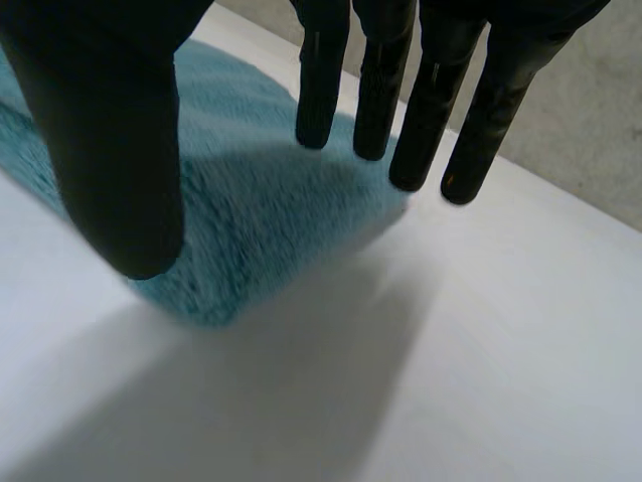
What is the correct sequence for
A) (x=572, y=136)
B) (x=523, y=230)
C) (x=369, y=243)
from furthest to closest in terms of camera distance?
1. (x=572, y=136)
2. (x=523, y=230)
3. (x=369, y=243)

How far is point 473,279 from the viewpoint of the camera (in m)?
0.343

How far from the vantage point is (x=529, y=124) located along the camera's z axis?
0.573 meters

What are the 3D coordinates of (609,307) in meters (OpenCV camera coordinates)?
(0.276, 0.064, 0.379)

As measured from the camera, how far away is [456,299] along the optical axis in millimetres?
317

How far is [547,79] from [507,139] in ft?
0.300

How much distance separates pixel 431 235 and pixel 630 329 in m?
0.202

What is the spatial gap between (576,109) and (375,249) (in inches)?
16.48

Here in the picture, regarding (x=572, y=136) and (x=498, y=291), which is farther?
(x=572, y=136)

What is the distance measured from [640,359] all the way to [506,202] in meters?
0.208

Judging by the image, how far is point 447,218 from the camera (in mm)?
398

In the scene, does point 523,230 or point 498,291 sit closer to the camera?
point 498,291

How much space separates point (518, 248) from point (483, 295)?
104 millimetres

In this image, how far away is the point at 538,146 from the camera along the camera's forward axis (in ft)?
1.895

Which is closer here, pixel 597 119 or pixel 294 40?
pixel 597 119

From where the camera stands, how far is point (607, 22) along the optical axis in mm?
496

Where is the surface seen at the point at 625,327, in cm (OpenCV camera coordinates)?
(27.9, 7.9, 36.2)

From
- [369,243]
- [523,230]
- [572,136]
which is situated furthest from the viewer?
[572,136]

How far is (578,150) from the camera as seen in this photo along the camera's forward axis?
21.94 inches

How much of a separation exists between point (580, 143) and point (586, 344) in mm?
348

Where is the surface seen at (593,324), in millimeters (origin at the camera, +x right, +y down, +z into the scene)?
(241, 74, 351)

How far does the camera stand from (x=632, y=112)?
516mm

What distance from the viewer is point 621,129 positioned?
0.527 meters
